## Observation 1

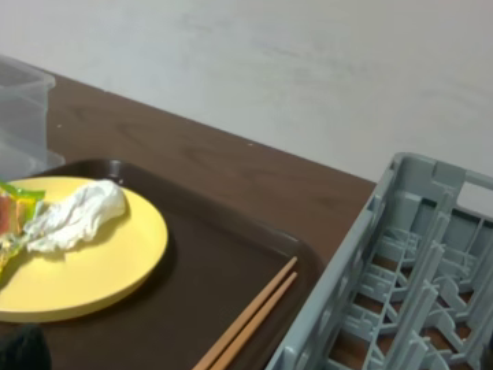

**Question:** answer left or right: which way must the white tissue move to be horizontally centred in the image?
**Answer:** Right

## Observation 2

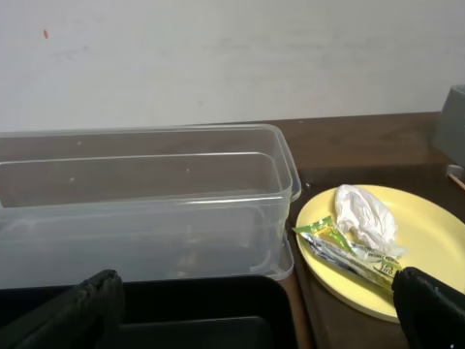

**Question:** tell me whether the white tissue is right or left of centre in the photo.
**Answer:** Right

